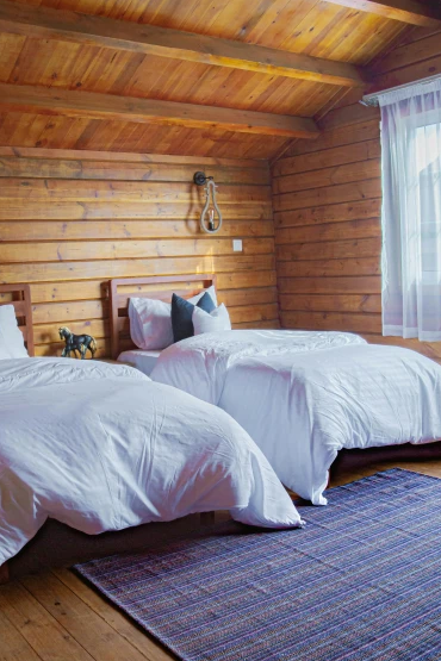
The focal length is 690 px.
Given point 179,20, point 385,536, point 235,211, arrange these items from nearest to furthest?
point 385,536 < point 179,20 < point 235,211

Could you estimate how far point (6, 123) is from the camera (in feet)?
14.8

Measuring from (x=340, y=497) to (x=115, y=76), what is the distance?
119 inches

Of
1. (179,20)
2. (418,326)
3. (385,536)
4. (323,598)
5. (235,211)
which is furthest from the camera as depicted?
(235,211)

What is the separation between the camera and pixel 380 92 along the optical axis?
16.8 ft

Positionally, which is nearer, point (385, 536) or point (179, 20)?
point (385, 536)

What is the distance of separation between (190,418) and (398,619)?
45.6 inches

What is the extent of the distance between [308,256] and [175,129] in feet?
5.21

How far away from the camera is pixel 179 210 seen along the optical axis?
561cm

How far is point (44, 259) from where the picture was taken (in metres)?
4.89

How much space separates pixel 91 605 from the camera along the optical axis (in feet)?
8.01

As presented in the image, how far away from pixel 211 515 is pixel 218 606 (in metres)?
0.83

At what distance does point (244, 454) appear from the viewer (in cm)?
301

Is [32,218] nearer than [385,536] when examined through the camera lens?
No

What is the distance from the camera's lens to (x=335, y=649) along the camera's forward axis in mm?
2110

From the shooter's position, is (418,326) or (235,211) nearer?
(418,326)

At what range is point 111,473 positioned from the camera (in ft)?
8.94

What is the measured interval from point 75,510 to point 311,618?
94 cm

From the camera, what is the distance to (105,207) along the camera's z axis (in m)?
5.18

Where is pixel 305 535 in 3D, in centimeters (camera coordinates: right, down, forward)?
(37, 88, 301)

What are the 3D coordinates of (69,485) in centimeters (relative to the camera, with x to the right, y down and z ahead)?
(-57, 59, 261)

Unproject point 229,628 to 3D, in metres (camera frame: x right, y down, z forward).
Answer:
(0.03, 0.96, 2.25)

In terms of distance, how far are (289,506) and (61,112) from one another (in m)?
2.90
